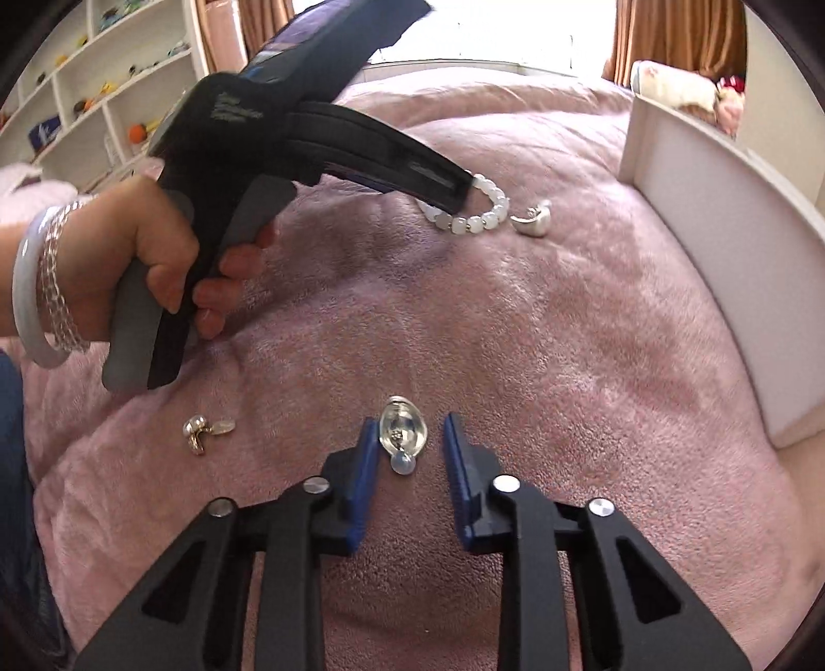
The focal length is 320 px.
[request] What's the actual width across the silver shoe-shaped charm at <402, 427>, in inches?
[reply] 0.7 inches
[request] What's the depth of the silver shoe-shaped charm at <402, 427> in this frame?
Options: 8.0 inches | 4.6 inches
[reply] 4.6 inches
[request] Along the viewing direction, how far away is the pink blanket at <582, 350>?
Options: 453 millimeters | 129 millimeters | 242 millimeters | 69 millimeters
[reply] 129 millimeters
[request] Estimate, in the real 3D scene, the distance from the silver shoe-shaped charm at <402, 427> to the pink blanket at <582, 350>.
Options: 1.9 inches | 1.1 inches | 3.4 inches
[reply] 3.4 inches
